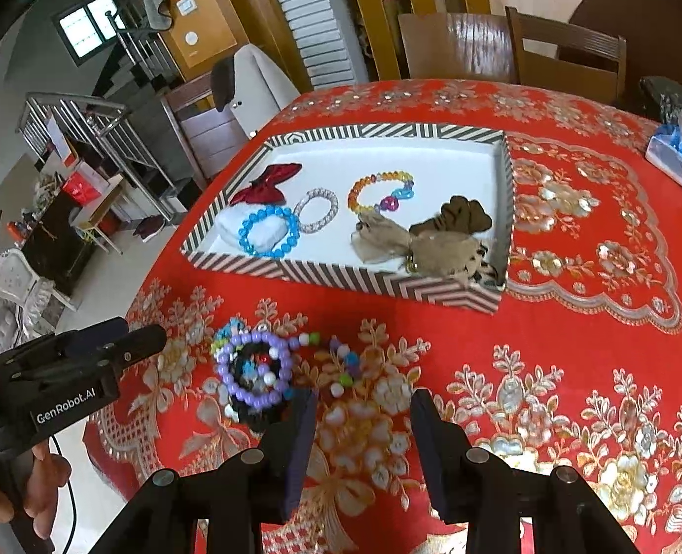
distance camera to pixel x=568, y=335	7.0 inches.
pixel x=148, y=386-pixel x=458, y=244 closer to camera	Pixel x=458, y=244.
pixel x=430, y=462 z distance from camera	3.0 inches.
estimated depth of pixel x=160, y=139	76.6 inches.
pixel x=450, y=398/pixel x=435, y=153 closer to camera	Pixel x=450, y=398.
